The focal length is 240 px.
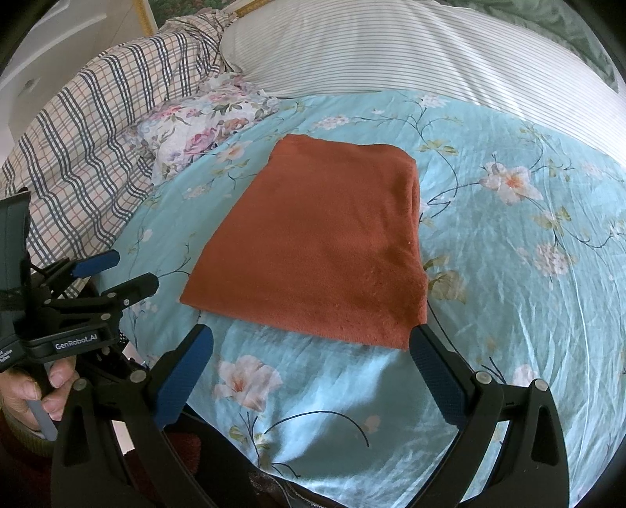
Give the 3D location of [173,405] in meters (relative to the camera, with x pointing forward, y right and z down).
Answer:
(0.063, -0.049, 0.052)

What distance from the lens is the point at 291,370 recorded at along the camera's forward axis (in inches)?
7.43

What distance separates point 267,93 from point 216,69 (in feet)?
0.773

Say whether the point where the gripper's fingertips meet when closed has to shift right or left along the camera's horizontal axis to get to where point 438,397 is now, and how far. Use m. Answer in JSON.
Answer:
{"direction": "right", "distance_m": 0.051}

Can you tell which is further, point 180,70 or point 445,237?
point 180,70

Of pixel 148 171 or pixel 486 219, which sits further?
pixel 148 171

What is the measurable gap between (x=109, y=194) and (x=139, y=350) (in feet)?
1.327

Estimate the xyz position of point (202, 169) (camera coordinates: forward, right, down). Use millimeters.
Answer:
(523, -267, -219)

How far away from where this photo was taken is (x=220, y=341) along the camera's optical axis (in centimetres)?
21.8

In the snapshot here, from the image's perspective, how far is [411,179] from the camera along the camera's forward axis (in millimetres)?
255

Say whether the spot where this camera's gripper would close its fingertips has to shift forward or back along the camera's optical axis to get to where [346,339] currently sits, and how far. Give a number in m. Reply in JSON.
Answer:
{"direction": "forward", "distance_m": 0.048}

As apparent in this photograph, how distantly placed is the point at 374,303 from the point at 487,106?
56.5 cm

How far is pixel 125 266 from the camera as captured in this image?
1.162 feet

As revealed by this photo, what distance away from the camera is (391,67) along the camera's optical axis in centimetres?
42.3

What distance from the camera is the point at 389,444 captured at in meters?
0.127

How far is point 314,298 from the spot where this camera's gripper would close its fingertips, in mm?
68

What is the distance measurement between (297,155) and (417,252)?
0.253 meters

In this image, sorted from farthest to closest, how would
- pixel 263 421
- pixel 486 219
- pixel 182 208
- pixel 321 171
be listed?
pixel 182 208 > pixel 321 171 > pixel 486 219 > pixel 263 421

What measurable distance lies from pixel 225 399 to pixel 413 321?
0.179 metres

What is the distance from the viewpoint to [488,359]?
13.4 cm

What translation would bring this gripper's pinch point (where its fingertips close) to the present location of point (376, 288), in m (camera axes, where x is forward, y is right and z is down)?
(0.057, 0.052, -0.012)

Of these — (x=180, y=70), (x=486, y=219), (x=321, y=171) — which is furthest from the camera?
(x=180, y=70)

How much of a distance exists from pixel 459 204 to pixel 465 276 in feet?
0.406

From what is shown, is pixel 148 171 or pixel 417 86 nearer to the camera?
pixel 417 86

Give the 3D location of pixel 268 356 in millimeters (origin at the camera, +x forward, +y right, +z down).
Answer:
(201, -38, 89)

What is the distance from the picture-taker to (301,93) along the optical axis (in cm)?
59.9

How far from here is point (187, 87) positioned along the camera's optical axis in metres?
0.563
